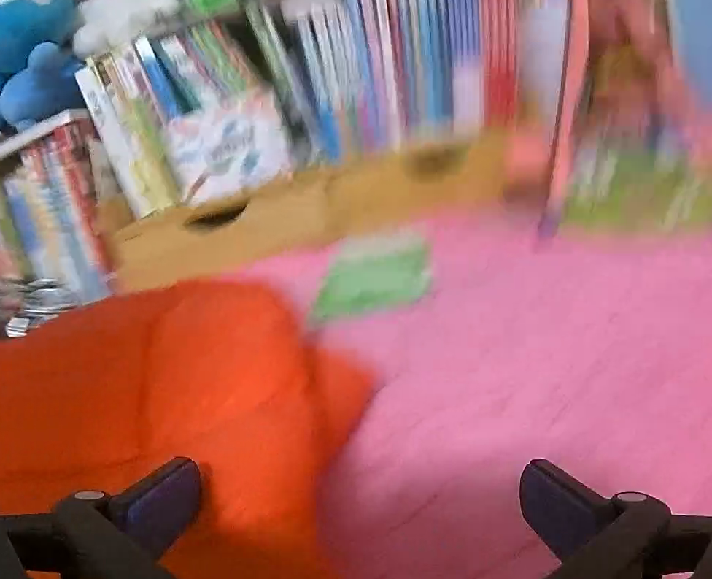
[request] I want the one farther from the camera, the blanket at (607, 360) or the green packet at (373, 276).
[reply] The green packet
[request] What's the difference between how far pixel (184, 142) is and how far pixel (441, 385) is from the camera? A rough figure will do.
[reply] About 10 inches
[request] What depth would a depth sensor at the camera report for pixel (254, 258)? A rough figure will do.
[reply] About 23 inches
[request] Tell me the distance between the green packet at (373, 276) and the blanket at (607, 360). A rough figure will do.
[reply] About 9 inches
[request] What's the z-distance of pixel (570, 136) from the camera? A rough figure will do.
[reply] About 16 inches
